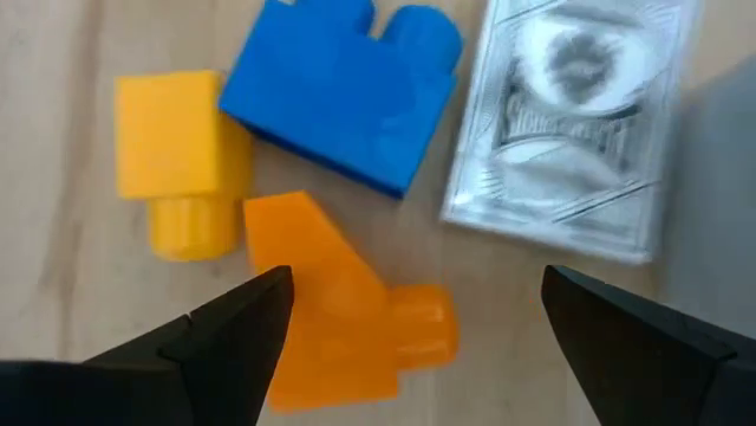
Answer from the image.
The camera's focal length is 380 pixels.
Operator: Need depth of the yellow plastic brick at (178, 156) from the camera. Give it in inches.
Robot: 4.6 in
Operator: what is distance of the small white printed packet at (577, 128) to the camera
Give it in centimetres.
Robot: 12.2 cm
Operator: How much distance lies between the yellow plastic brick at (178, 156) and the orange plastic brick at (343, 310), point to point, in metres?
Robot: 0.068 m
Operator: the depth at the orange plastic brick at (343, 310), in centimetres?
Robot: 11.0 cm
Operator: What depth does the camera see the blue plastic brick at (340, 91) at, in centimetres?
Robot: 11.4 cm
